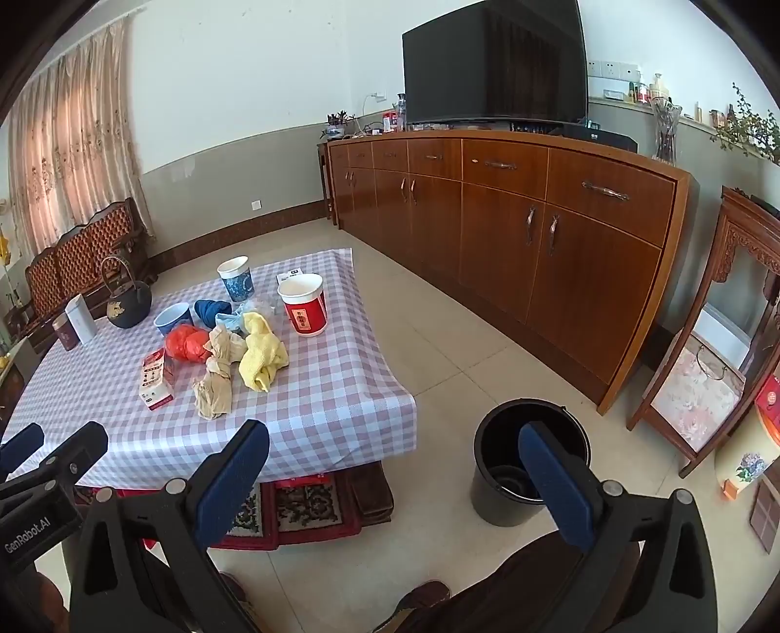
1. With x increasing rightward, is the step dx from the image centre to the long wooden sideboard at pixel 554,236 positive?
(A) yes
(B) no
(A) yes
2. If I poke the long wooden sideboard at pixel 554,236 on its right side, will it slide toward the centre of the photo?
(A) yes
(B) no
(A) yes
